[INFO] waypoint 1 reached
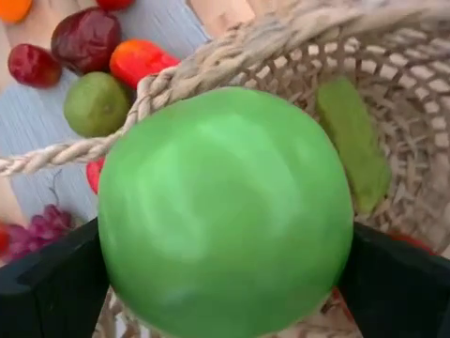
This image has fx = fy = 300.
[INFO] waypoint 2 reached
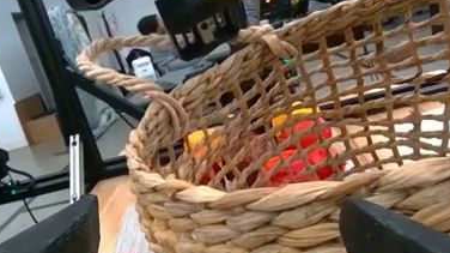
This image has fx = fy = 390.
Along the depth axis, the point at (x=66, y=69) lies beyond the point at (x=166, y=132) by 46 cm.
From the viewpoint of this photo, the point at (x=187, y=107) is 31 cm away.
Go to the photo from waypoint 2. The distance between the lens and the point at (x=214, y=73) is 33 cm.
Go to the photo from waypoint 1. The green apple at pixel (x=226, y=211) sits 8 cm from the camera.
